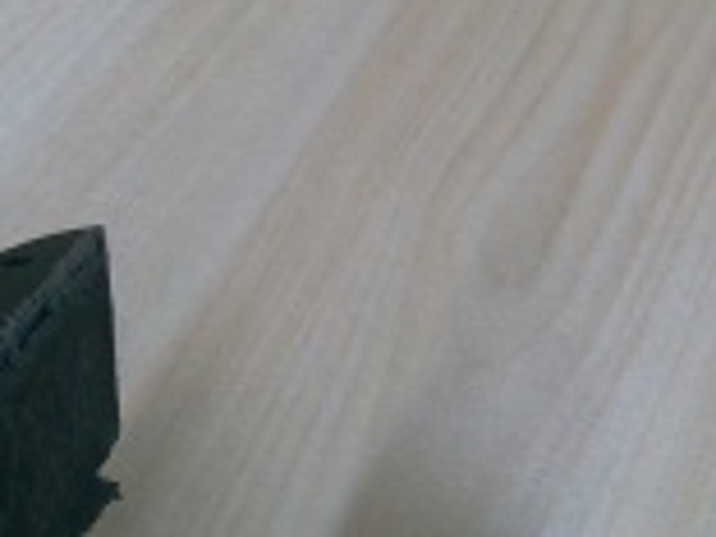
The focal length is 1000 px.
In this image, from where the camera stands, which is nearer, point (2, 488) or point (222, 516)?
point (2, 488)

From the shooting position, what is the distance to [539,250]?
153 mm

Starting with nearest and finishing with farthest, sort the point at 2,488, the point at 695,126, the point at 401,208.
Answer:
1. the point at 2,488
2. the point at 401,208
3. the point at 695,126

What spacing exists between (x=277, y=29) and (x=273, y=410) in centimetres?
6.1

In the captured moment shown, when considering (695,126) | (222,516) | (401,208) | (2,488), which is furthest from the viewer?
(695,126)

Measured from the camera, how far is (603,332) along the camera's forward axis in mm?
150

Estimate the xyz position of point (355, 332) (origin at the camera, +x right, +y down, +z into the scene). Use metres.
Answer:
(0.000, 0.009, 0.137)

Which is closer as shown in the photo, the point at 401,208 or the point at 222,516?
the point at 222,516

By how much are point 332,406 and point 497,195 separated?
1.77 inches

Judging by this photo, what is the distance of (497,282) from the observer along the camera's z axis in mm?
148

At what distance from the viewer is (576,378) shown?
14.5 centimetres

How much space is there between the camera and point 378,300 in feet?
0.461

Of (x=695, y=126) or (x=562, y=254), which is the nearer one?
(x=562, y=254)

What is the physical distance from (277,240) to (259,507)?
0.121 feet

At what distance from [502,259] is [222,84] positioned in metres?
0.049

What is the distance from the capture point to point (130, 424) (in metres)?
0.123

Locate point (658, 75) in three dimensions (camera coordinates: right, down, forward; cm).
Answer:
(5.4, -3.5, 17.6)

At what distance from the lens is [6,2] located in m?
0.143

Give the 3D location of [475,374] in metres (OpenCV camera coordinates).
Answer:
(0.016, 0.015, 0.140)

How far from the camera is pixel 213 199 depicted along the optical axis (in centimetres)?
13.9

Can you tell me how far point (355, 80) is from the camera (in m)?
0.155

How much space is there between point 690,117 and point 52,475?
131mm
